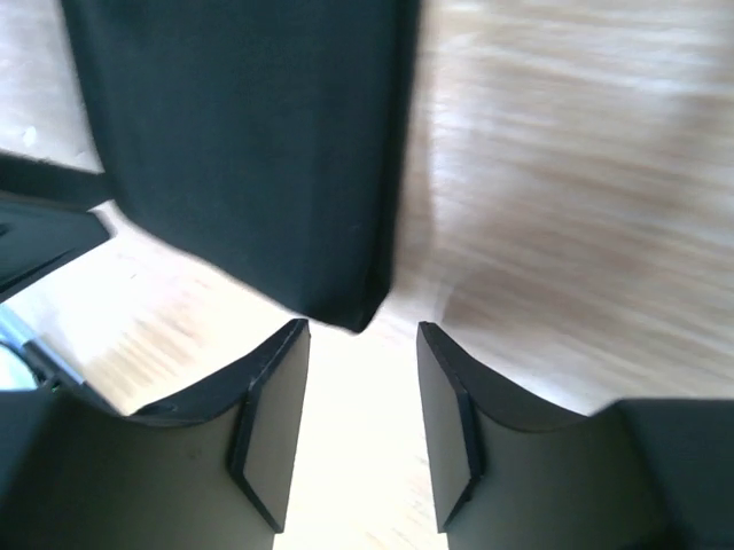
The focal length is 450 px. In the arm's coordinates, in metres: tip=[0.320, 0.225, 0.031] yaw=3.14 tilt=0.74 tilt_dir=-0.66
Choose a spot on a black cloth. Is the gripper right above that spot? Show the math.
Black cloth: at (248, 119)
Where the gripper would land: (392, 305)
Error right in the picture ≈ -0.053 m
Error up in the picture ≈ 0.062 m
Picture right, in the arm's axes = (cos(yaw), sin(yaw)) = (cos(3.14), sin(3.14)) = (-1.000, 0.002)
Picture up, in the arm's axes = (-sin(yaw), cos(yaw)) = (-0.002, -1.000)
Move = error right · picture right + error up · picture up = -0.053 · (-1.000, 0.002) + 0.062 · (-0.002, -1.000) = (0.053, -0.062) m
Target = tip + move = (0.320, 0.225) + (0.053, -0.062) = (0.373, 0.163) m
Length of the move = √(0.053² + (-0.062)²) = 0.082 m
Lined up (within 0.02 m)? 0.082 ≥ 0.02, so no
